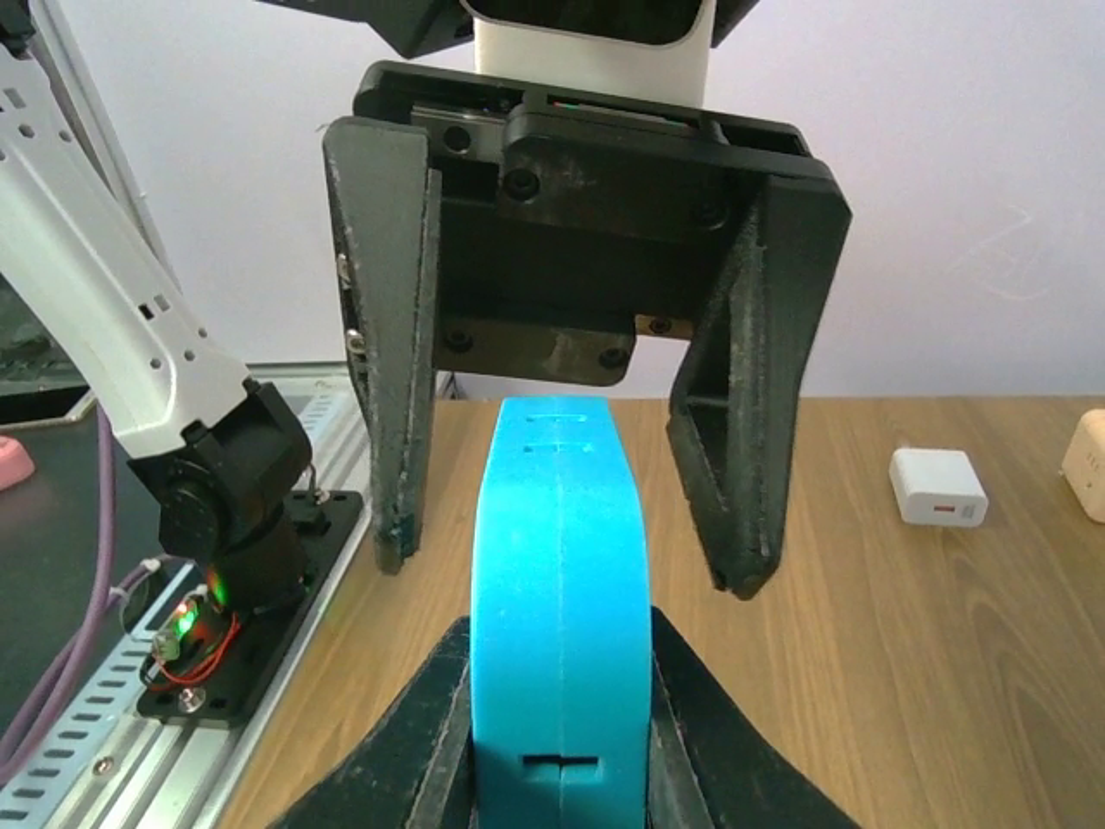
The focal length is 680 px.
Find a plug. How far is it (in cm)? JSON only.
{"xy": [938, 487], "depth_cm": 44.8}
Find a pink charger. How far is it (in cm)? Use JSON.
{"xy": [18, 467], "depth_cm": 61.9}
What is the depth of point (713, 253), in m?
0.145
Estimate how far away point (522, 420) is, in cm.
9.1
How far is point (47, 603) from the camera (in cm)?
48.2
